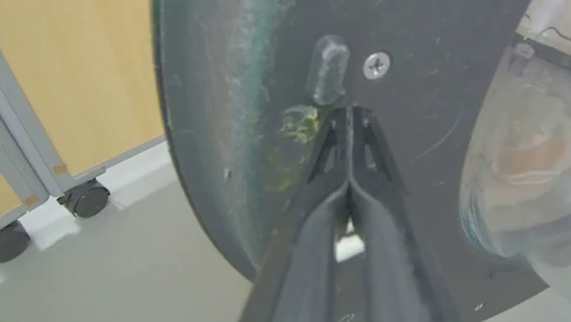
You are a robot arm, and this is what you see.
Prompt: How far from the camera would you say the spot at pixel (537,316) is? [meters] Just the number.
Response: 0.553

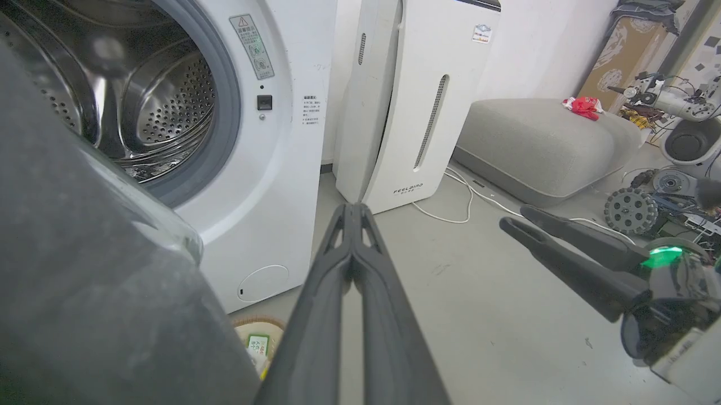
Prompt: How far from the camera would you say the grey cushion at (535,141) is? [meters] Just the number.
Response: 1.063

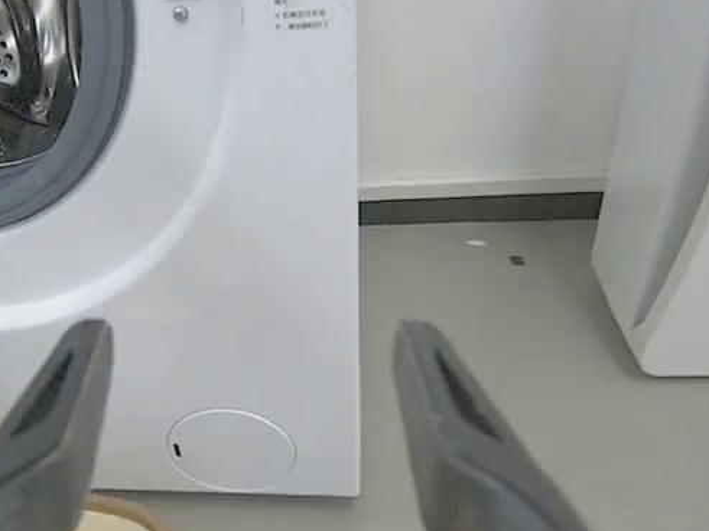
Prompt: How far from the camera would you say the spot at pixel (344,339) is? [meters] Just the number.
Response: 0.533

